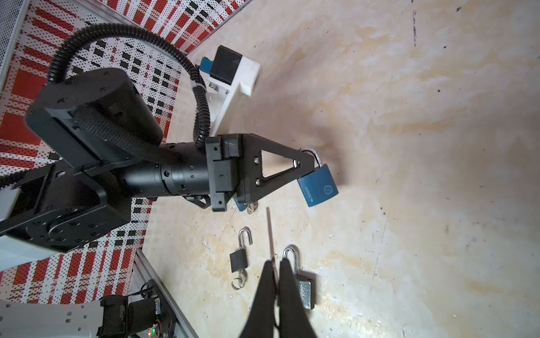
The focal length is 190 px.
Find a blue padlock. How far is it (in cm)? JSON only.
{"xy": [317, 184], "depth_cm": 20.6}
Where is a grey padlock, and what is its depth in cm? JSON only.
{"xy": [304, 283], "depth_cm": 22.7}
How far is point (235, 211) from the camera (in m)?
0.358
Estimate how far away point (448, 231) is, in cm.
16.0
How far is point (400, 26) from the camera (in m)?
0.217
